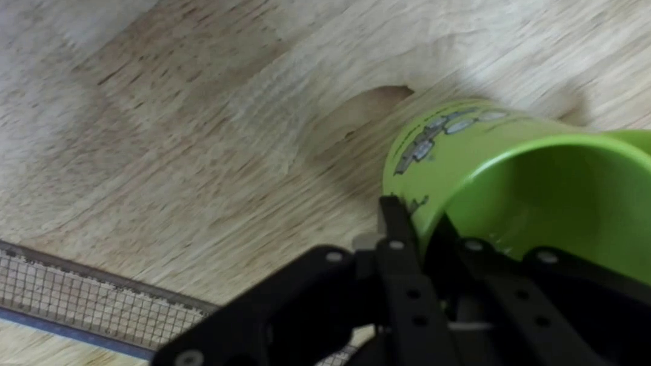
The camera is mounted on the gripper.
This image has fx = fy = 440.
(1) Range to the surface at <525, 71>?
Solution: Approx. 212 millimetres
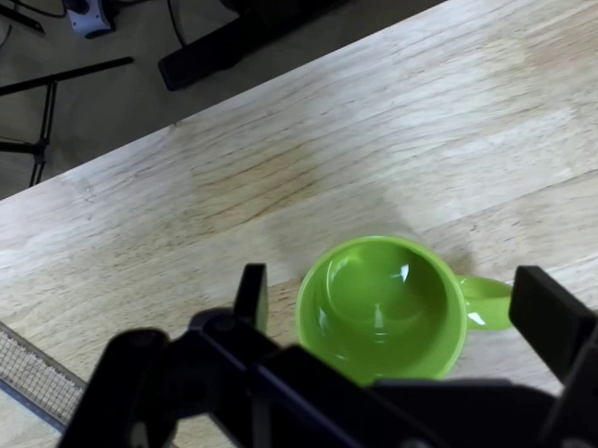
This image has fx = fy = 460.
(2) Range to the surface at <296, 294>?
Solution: Approx. 334 millimetres
